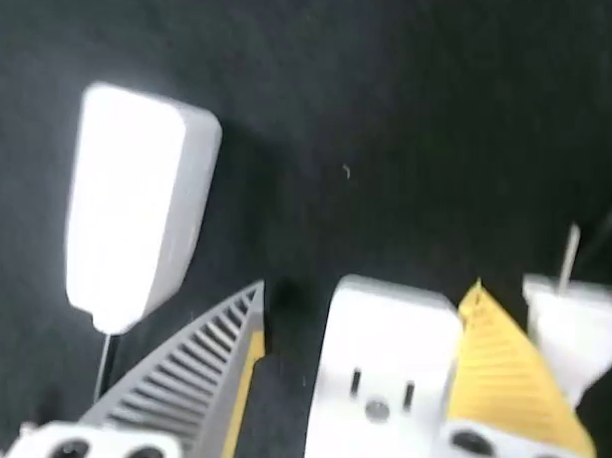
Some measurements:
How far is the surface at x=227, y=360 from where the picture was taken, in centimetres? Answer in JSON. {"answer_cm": 9.6}
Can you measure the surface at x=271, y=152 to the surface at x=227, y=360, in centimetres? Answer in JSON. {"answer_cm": 5.1}
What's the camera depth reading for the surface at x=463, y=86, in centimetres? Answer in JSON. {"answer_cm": 10.7}
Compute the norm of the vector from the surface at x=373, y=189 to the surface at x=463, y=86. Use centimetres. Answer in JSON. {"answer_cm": 3.1}
